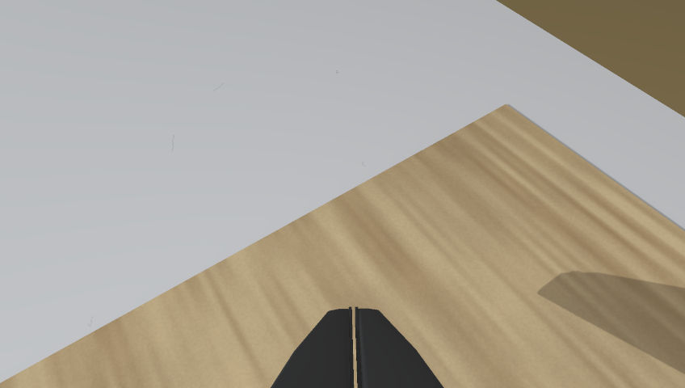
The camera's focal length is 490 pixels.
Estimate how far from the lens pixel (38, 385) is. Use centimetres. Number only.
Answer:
12.8
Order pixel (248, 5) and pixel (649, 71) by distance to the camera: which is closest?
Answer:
pixel (248, 5)
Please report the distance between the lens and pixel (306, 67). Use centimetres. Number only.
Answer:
20.7
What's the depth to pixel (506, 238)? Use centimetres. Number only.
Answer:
14.4
